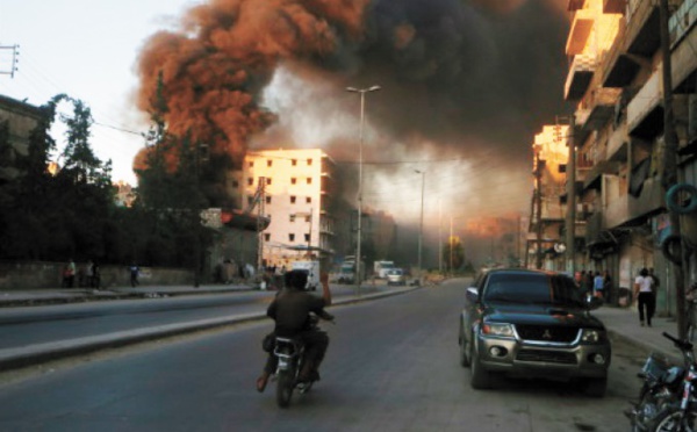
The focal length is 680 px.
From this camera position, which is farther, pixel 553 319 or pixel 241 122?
pixel 241 122

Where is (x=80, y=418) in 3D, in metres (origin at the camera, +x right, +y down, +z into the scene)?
(-2.40, 1.82, 6.05)

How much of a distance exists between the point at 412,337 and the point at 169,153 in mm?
40351

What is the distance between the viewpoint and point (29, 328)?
1498 cm

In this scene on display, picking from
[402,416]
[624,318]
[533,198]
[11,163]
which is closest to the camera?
[402,416]

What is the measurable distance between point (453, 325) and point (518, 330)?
35.4ft

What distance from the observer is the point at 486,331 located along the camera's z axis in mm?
7633

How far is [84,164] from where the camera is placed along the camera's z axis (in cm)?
3669

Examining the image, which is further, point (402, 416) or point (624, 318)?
point (624, 318)

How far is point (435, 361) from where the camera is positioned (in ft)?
34.3

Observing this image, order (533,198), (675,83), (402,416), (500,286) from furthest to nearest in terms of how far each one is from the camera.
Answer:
(533,198) → (675,83) → (500,286) → (402,416)

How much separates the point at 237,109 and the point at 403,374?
45.4 m

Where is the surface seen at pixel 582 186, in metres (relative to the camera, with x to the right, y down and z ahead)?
(16.40, -2.08, 47.38)

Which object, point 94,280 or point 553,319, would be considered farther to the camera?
point 94,280

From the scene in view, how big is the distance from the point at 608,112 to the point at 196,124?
3137 cm

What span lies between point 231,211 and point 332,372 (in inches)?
2050

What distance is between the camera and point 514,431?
19.3ft

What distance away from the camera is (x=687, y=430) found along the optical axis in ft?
15.4

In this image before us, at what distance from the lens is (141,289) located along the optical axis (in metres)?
37.2

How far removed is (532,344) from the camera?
738 cm

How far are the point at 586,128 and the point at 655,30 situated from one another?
17.8 m

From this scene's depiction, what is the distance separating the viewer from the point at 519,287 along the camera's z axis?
8719 mm

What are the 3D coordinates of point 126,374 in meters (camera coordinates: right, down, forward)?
(-2.85, 2.03, 8.67)
